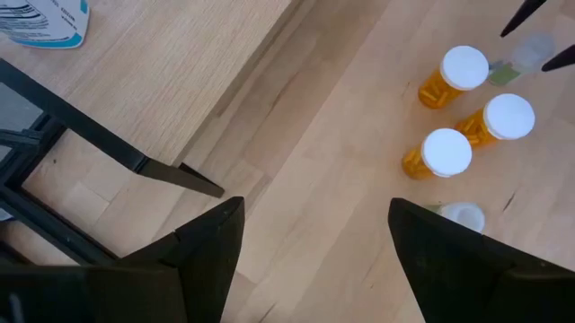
Input: need width of the white cap at <446, 147>
In meters, please. A rough figure will do.
Output: Just about 0.05 metres.
Input: What's the camera's distance to the white cap at <446, 147> in meters? A rough figure will do.
Output: I'd estimate 0.26 metres.
